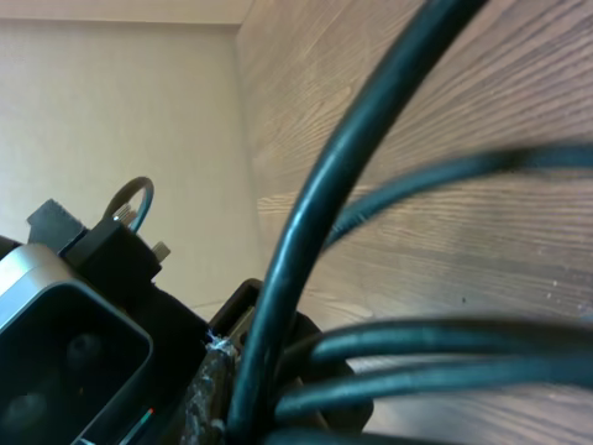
Q1. Need depth of the spot at (x=30, y=136) from the camera. Report lengths in mm. Just the number.
A1. 758

Q2. Tell me the distance between the camera and the spot at (x=324, y=37). Report lengths in mm. Just the number.
A2. 529

Q3. In terms of depth, which comes first from the camera: the spot at (x=421, y=174) or the spot at (x=10, y=186)?
A3. spot at (x=421, y=174)

Q4. If I'm looking through this camera, how far away is the spot at (x=211, y=59) in mm? Just the number.
A4. 881

Q5. Any idea how far the spot at (x=43, y=139) is from the spot at (x=421, y=174) in mm? Just the number.
A5. 748

